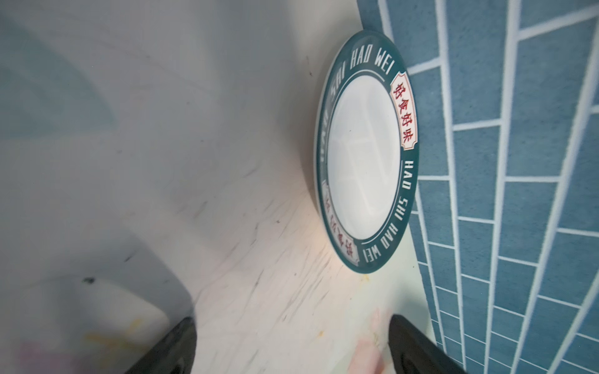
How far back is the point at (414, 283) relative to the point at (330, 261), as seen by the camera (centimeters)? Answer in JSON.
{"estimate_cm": 16.6}
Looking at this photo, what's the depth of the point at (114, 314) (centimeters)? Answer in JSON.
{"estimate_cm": 7.8}
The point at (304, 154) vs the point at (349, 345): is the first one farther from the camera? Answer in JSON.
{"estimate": false}
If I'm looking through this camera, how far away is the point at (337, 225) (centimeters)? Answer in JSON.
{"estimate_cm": 15.9}
